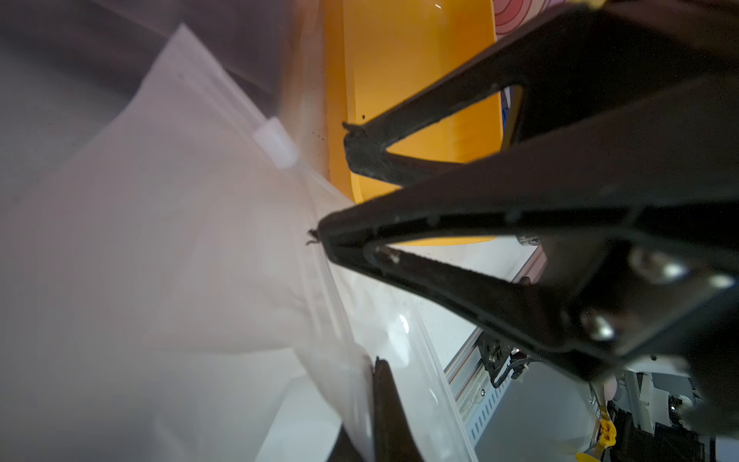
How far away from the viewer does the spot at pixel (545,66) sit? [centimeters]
7.9cm.

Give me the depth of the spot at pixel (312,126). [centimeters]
25.5cm.

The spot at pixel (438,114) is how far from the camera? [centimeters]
9.1cm.

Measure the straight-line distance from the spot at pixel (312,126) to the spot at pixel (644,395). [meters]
1.433m.

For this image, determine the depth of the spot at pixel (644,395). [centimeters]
94.4cm.

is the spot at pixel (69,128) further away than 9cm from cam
Yes.

